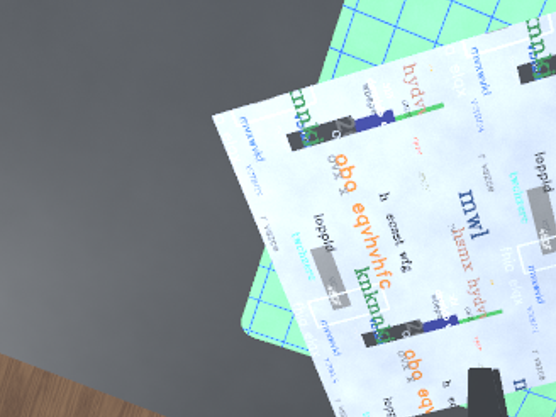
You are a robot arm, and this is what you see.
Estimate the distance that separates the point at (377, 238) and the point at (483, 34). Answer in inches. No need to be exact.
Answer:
I get 5 inches.
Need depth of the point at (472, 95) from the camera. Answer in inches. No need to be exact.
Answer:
Approximately 11 inches.
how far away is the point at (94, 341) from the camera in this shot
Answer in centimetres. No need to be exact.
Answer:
The point at (94, 341) sits about 38 centimetres away.
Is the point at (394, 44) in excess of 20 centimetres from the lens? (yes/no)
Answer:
Yes
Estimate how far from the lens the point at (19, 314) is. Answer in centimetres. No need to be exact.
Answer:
Around 38 centimetres.
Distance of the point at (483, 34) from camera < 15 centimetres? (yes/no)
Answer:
No
